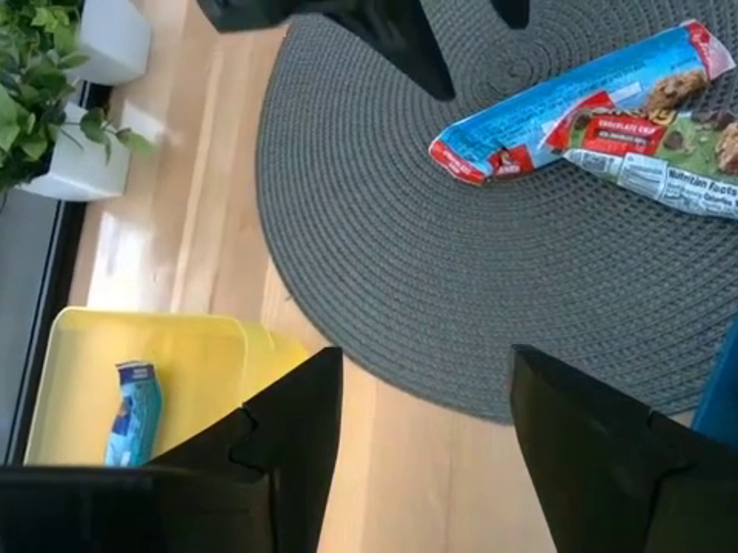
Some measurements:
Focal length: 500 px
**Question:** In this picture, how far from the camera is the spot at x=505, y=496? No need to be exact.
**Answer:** 9 in

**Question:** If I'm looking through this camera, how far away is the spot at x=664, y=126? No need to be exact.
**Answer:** 8 in

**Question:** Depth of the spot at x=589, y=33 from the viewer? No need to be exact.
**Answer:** 10 in

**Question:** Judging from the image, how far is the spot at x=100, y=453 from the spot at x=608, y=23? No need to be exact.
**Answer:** 17 in

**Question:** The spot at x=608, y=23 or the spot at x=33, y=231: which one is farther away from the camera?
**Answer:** The spot at x=33, y=231

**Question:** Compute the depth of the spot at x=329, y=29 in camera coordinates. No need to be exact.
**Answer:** 14 in

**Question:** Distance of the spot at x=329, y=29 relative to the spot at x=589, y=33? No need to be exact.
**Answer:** 7 in

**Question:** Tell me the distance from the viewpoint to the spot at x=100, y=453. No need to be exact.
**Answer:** 14 in

